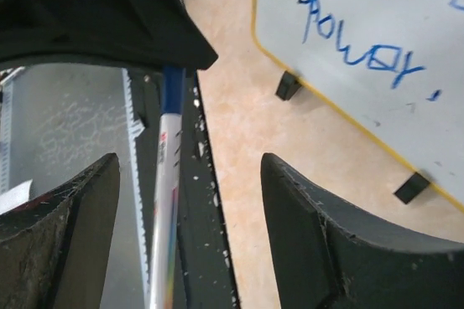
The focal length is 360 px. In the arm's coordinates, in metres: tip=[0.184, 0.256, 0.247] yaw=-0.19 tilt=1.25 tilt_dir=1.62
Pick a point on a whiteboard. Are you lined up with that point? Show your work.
Whiteboard: pixel (404, 13)
Where the gripper would land, going straight down: (344, 196)
Gap right in the picture ≈ 0.080 m
Gap up in the picture ≈ 0.105 m
Picture right, in the arm's axes = (cos(yaw), sin(yaw)) = (cos(-0.19), sin(-0.19)) = (0.982, -0.189)
Picture up, in the arm's axes = (-sin(yaw), cos(yaw)) = (0.189, 0.982)
Move = gap right * picture right + gap up * picture up = 0.080 * (0.982, -0.189) + 0.105 * (0.189, 0.982) = (0.098, 0.088) m
New position = tip + move = (0.184, 0.256) + (0.098, 0.088) = (0.282, 0.344) m
Distance to move = sqrt(0.098^2 + 0.088^2) = 0.132 m
Lined up (within 0.02 m)? 0.132 >= 0.02, so no
